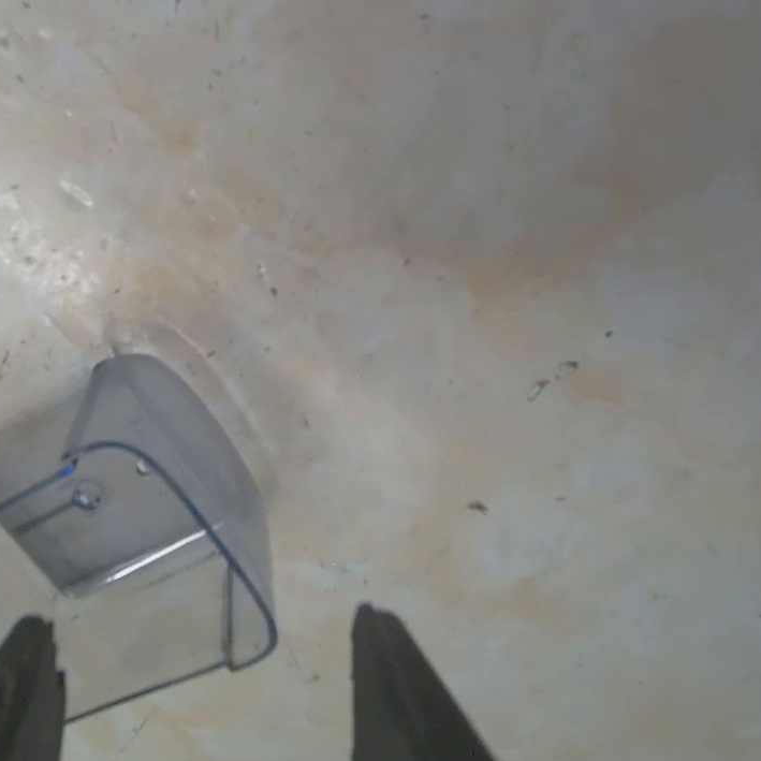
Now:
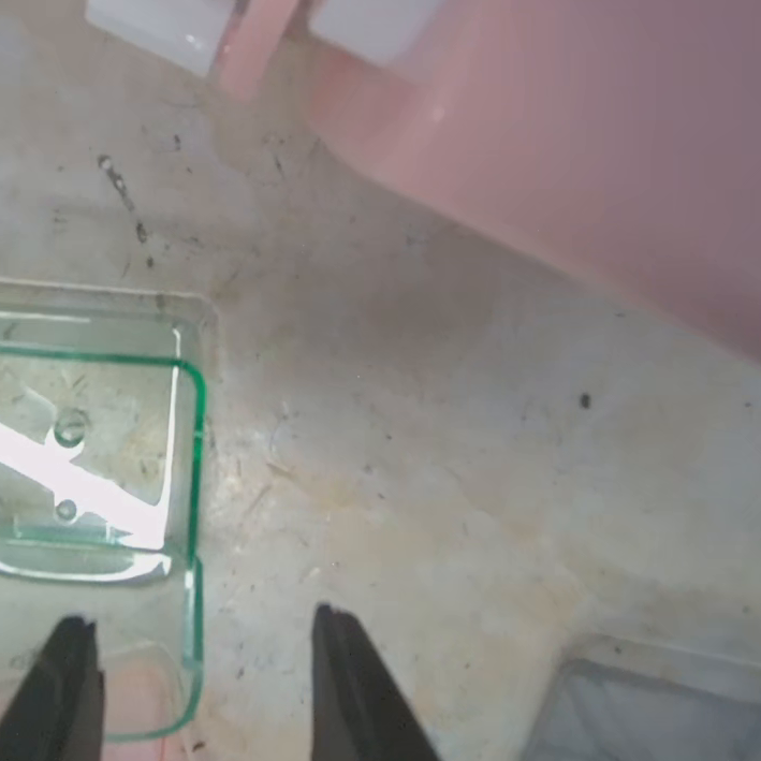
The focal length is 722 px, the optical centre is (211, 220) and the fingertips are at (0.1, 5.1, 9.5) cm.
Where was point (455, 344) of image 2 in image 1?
out of view
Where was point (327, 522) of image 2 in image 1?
out of view
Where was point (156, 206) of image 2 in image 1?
out of view
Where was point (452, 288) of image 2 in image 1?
out of view
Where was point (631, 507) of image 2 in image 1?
[294, 125]
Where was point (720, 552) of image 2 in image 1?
[385, 192]
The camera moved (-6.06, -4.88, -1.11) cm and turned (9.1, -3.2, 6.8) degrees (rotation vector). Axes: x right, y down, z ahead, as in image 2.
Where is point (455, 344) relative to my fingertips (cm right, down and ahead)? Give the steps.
Match in image 1: out of view, so can't triangulate
Depth by eye ~ 13.3 cm
Right of the camera ~ 4.5 cm
Down from the camera ~ 2.1 cm
Offset = (right, down, depth) - fingertips = (4.5, 2.1, 13.3) - (0.1, 5.1, 9.5) = (4.4, -3.0, 3.8) cm
Between the fingers? no
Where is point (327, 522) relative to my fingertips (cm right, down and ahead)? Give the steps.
Match in image 1: out of view, so can't triangulate
Depth by eye ~ 14.1 cm
Right of the camera ~ 2.3 cm
Down from the camera ~ 5.5 cm
Offset = (right, down, depth) - fingertips = (2.3, 5.5, 14.1) - (0.1, 5.1, 9.5) = (2.2, 0.4, 4.6) cm
Between the fingers? no
